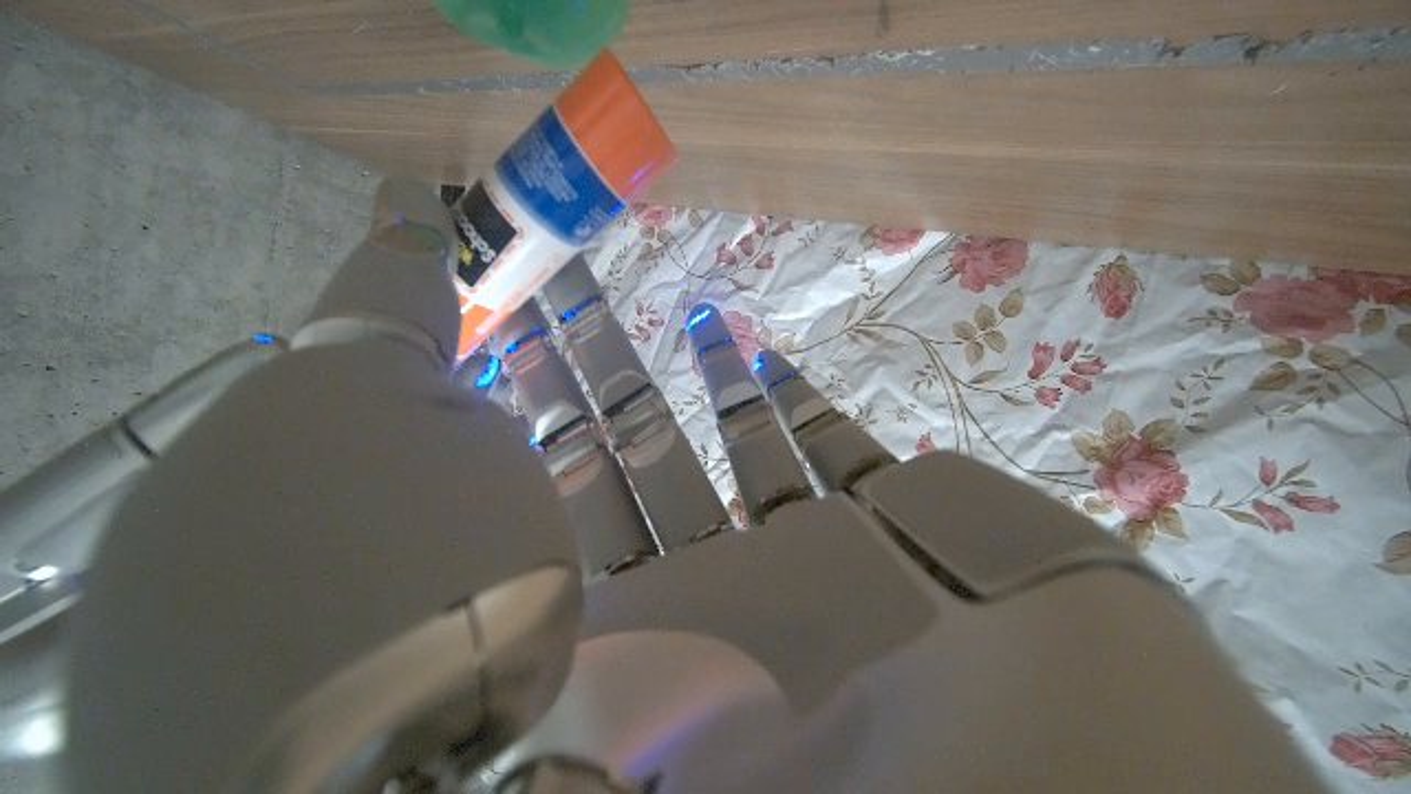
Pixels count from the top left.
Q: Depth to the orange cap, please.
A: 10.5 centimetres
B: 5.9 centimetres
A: A
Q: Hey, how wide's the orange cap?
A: 1.6 centimetres
